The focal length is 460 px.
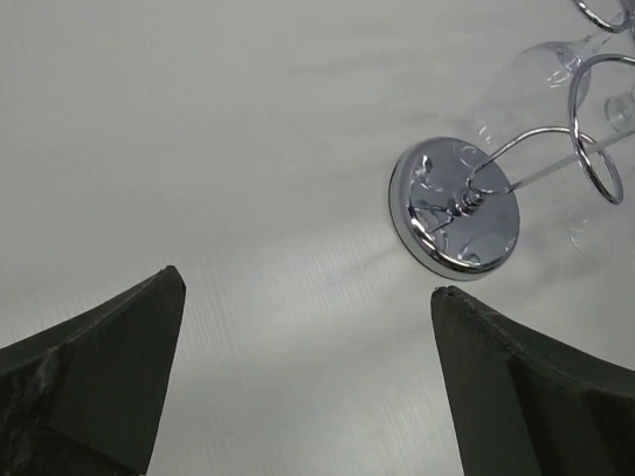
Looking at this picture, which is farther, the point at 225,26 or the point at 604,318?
the point at 604,318

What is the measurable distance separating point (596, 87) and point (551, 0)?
0.142m

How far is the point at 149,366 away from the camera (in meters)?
0.131

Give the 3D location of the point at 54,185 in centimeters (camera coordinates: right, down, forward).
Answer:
(-19.3, -3.9, 33.7)

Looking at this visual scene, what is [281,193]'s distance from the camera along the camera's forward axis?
40.0 centimetres

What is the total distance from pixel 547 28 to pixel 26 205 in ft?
2.145

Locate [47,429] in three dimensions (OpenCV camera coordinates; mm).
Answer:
(-51, 36, 85)

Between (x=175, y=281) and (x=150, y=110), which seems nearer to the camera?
(x=175, y=281)

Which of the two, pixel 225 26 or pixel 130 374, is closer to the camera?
pixel 130 374

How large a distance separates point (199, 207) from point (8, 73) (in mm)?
173

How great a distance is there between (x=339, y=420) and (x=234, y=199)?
7.80 inches

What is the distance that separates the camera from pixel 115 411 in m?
0.110

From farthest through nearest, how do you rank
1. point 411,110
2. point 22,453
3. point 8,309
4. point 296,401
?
point 411,110
point 296,401
point 8,309
point 22,453

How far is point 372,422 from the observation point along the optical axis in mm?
369

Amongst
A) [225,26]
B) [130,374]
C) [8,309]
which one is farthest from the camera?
[225,26]

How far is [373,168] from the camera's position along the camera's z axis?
0.444 m

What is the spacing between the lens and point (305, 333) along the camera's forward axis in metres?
0.371

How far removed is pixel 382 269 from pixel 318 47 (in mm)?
234

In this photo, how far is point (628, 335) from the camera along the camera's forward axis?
0.503 m

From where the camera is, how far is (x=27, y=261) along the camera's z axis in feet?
1.037

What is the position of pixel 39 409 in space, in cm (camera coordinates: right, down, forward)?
(-5.1, 3.1, 8.4)

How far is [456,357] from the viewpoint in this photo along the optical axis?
0.118 m

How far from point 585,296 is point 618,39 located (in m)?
0.434
